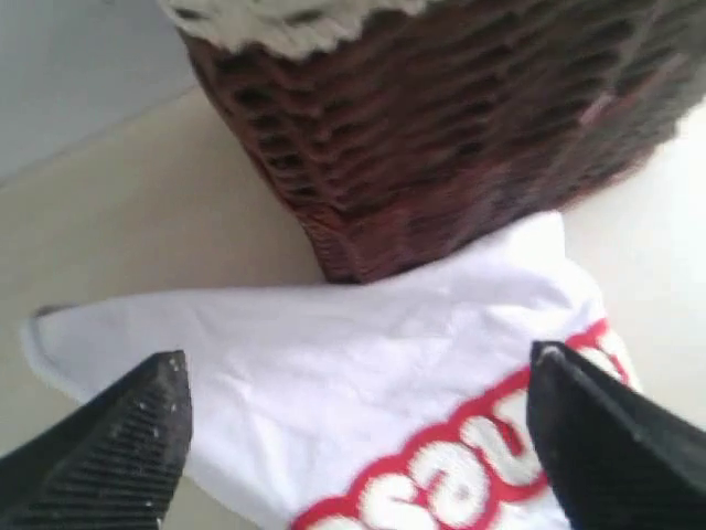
Prompt: the spot at pixel column 174, row 158 vs the spot at pixel column 623, row 213, which is further away
Response: the spot at pixel column 174, row 158

Prompt: What depth would a depth sensor at the camera report for the spot at pixel column 121, row 414?
Response: 3 in

Prompt: How far away does the spot at pixel column 269, row 208 sit from the point where this was shot?
Response: 17 in

Prompt: Is the spot at pixel column 114, row 340 nearer to the camera than the spot at pixel column 209, row 117, or the other way round?
Response: the spot at pixel column 114, row 340

Prompt: Give me the range from the camera to the spot at pixel column 194, row 177.
Response: 18 in

Prompt: Work out how far the spot at pixel column 174, row 158 is from the spot at pixel column 121, row 414.
Response: 15 in

